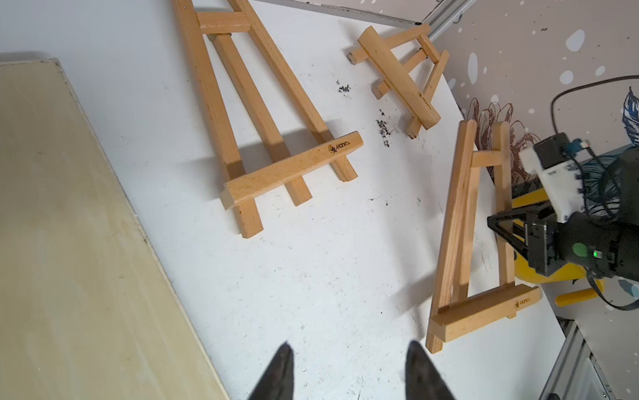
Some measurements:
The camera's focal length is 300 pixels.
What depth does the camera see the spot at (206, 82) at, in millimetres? approximately 327mm
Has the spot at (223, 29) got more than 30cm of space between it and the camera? yes
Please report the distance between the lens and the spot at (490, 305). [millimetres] approximately 374mm
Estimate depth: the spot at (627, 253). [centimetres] approximately 27.3cm
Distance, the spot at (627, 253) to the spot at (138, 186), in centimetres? approximately 46.9cm
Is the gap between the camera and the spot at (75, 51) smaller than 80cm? yes
